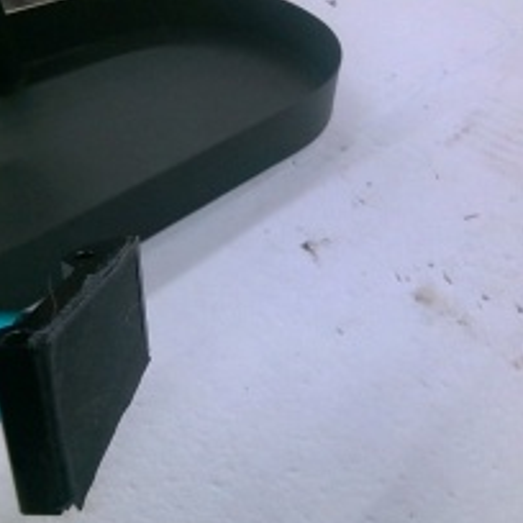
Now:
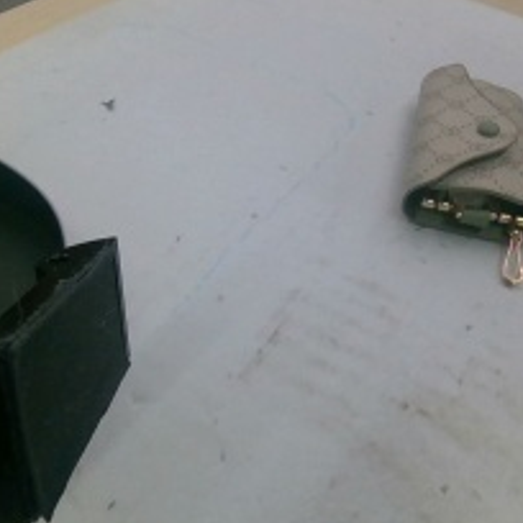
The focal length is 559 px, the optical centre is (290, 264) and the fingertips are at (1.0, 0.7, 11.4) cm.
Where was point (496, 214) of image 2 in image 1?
out of view
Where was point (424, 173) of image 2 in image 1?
out of view
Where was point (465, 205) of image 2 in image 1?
out of view
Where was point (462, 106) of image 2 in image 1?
out of view
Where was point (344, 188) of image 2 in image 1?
[510, 66]
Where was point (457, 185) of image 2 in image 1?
out of view
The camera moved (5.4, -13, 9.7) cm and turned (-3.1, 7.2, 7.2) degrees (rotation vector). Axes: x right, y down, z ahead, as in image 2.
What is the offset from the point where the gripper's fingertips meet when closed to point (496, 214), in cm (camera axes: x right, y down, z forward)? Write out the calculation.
In image 1: out of view, so can't triangulate
Depth by eye ≈ 25.8 cm
Right of the camera = (x - centre x) * depth / focal length = (496 - 290) * 25.8 / 559 = 9.5 cm
Down from the camera = (y - centre y) * depth / focal length = (214 - 264) * 25.8 / 559 = -2.3 cm
From the fingertips = (right, down, depth) - fingertips = (9.5, -2.3, 25.8) - (1.0, 0.7, 11.4) = (8.5, -3.0, 14.4) cm
If I closed now, would that point be between the fingertips? no
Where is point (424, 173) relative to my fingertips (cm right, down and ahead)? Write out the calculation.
In image 1: out of view, so can't triangulate
Depth by eye ≈ 25.5 cm
Right of the camera = (x - centre x) * depth / focal length = (424 - 290) * 25.5 / 559 = 6.1 cm
Down from the camera = (y - centre y) * depth / focal length = (173 - 264) * 25.5 / 559 = -4.2 cm
From the fingertips = (right, down, depth) - fingertips = (6.1, -4.2, 25.5) - (1.0, 0.7, 11.4) = (5.1, -4.9, 14.1) cm
If I closed now, would that point be between the fingertips? no
